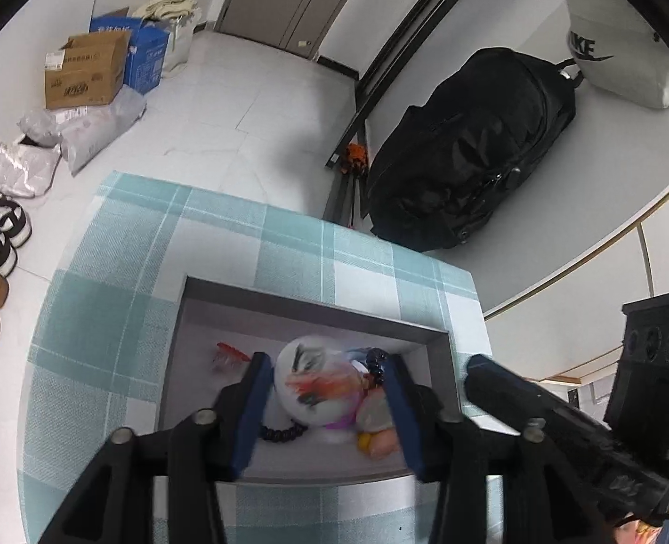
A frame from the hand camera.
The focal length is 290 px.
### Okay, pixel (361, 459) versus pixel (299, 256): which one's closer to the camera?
pixel (361, 459)

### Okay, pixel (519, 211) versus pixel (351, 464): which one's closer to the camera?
pixel (351, 464)

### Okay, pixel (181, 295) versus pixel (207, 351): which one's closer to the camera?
pixel (181, 295)

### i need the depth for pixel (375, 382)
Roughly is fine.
190 mm

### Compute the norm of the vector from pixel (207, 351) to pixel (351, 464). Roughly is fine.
127 mm

